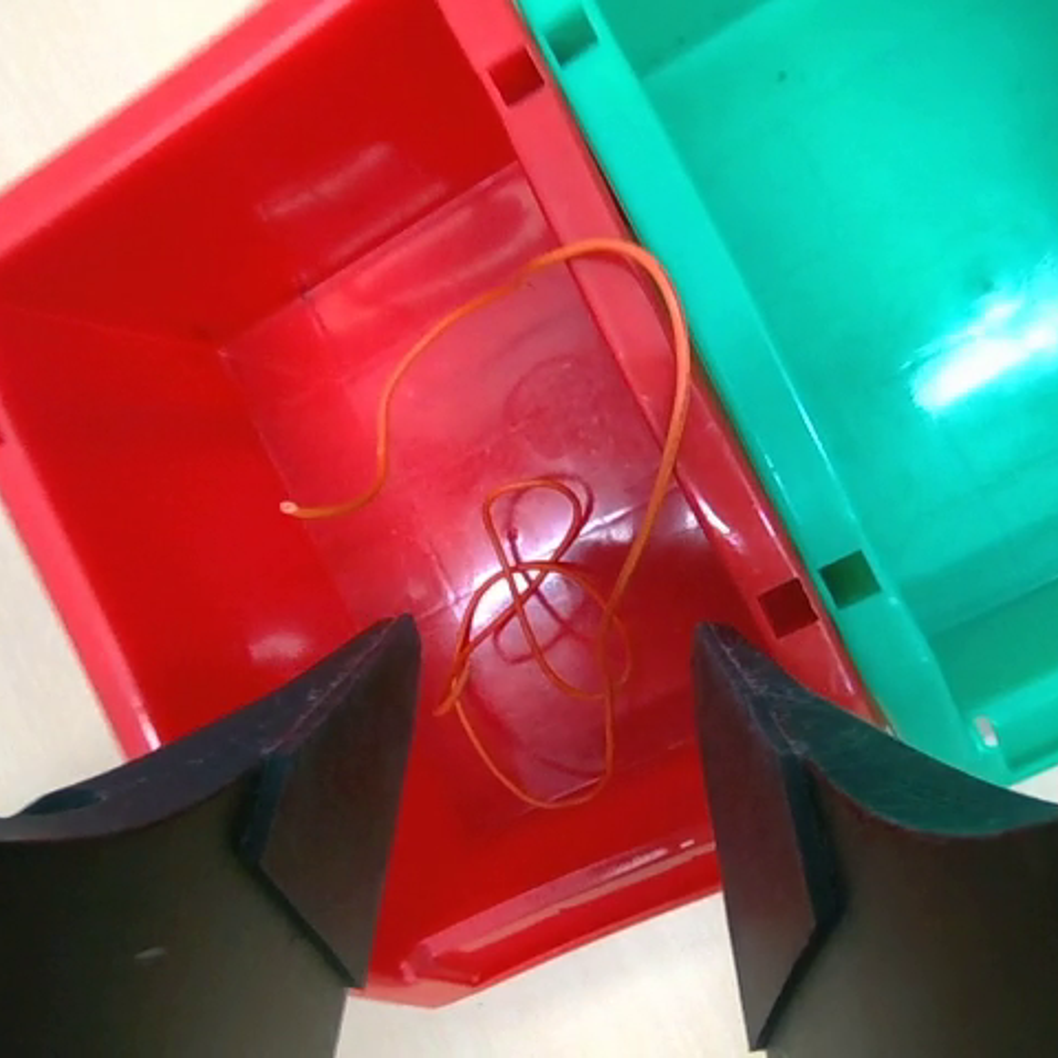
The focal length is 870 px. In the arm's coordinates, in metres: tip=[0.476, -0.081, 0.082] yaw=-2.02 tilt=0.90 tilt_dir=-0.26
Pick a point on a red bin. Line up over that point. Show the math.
Red bin: at (76, 422)
Where the gripper would land: (617, 605)
Offset right in the picture ≈ -0.092 m
Offset up in the picture ≈ 0.040 m
Picture right, in the arm's axes = (cos(yaw), sin(yaw)) = (cos(-2.02), sin(-2.02)) = (-0.434, -0.901)
Picture up, in the arm's axes = (-sin(yaw), cos(yaw)) = (0.901, -0.434)
Move = offset right * picture right + offset up * picture up = -0.092 * (-0.434, -0.901) + 0.040 * (0.901, -0.434) = (0.076, 0.066) m
New position = tip + move = (0.476, -0.081) + (0.076, 0.066) = (0.552, -0.015) m
Distance to move = sqrt(0.076^2 + 0.066^2) = 0.101 m
Lined up before the move (within 0.02 m)? 0.101 >= 0.02, so no
